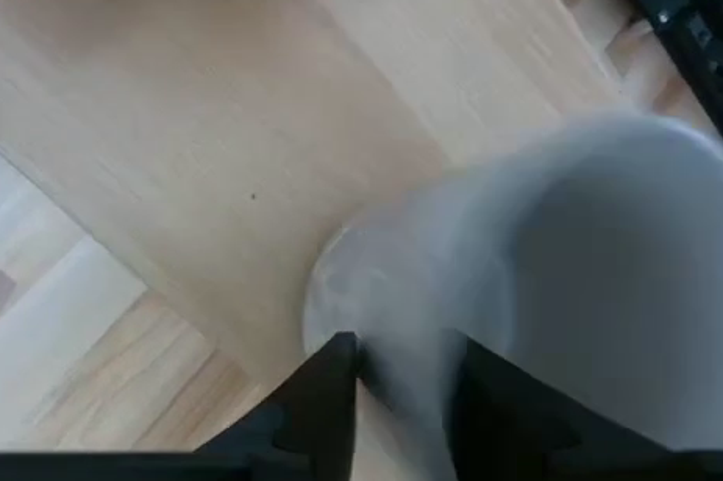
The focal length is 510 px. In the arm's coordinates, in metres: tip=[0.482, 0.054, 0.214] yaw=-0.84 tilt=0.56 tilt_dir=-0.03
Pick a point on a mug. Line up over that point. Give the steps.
Mug: at (623, 275)
Where the gripper would land: (301, 330)
Offset right in the picture: about 0.078 m
Offset up in the picture: about 0.017 m
Picture right, in the arm's axes = (cos(yaw), sin(yaw)) = (cos(-0.84), sin(-0.84)) = (0.667, -0.745)
Picture up, in the arm's axes = (-sin(yaw), cos(yaw)) = (0.745, 0.667)
Move = offset right * picture right + offset up * picture up = 0.078 * (0.667, -0.745) + 0.017 * (0.745, 0.667) = (0.065, -0.047) m
New position = tip + move = (0.482, 0.054) + (0.065, -0.047) = (0.547, 0.007) m
Length of the move = sqrt(0.065^2 + (-0.047)^2) = 0.080 m
Lined up already (within 0.02 m)? 0.080 >= 0.02, so no
